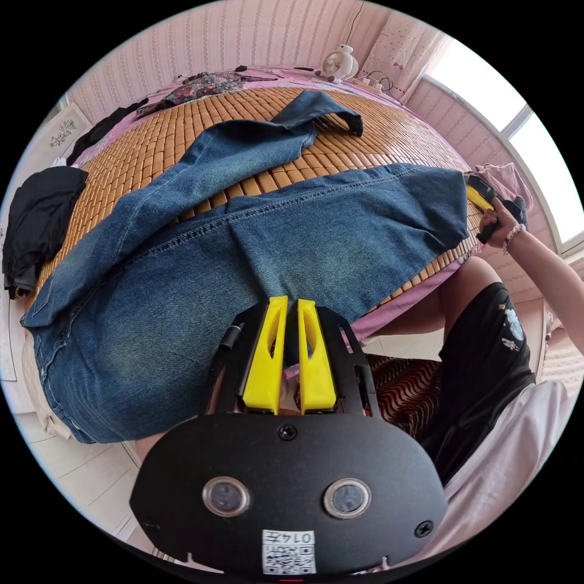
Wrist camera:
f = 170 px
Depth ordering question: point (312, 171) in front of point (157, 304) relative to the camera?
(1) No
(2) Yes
(1) No

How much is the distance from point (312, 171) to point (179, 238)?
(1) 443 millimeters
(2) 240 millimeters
(2) 240 millimeters

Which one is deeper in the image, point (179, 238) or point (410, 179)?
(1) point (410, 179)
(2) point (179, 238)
(1) point (410, 179)

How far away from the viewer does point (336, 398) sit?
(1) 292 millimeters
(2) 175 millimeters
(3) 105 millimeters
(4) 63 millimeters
(4) 63 millimeters

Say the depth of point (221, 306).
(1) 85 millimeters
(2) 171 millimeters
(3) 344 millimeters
(2) 171 millimeters

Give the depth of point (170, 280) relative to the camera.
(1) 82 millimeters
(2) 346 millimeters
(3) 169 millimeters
(3) 169 millimeters

